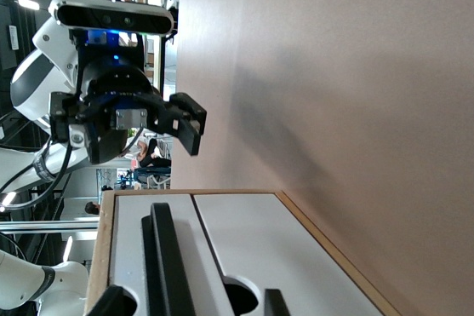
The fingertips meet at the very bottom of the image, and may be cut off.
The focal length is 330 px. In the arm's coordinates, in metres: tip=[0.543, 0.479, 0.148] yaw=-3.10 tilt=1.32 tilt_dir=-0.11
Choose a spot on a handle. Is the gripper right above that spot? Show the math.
Handle: at (168, 300)
Where the gripper would land: (428, 277)
Offset right in the picture: about -0.010 m
Offset up in the picture: about -0.002 m
Picture right, in the arm's axes = (cos(yaw), sin(yaw)) = (cos(-3.10), sin(-3.10)) = (-0.999, -0.042)
Picture up, in the arm's axes = (-sin(yaw), cos(yaw)) = (0.042, -0.999)
Move = offset right * picture right + offset up * picture up = -0.010 * (-0.999, -0.042) + (-0.002) * (0.042, -0.999) = (0.010, 0.002) m
Goal = tip + move = (0.543, 0.479) + (0.010, 0.002) = (0.553, 0.481) m
Distance to move = sqrt(0.010^2 + 0.002^2) = 0.010 m
Lined up (within 0.02 m)? 0.010 < 0.02, so yes
